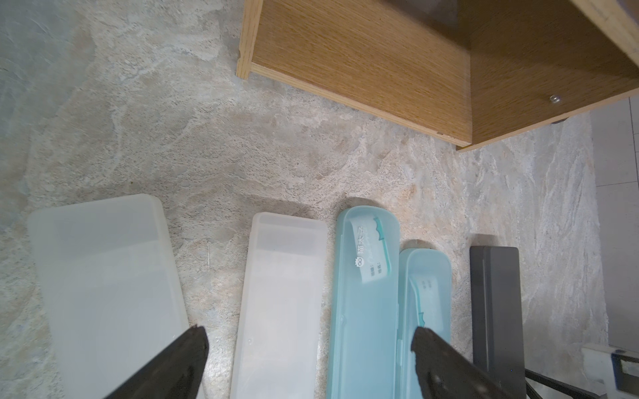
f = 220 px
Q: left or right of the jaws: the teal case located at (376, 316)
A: Right.
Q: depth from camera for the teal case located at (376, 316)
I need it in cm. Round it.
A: 23 centimetres.
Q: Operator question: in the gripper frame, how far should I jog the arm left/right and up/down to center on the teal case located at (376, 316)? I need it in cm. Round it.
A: 7 centimetres to the right, then 11 centimetres down.
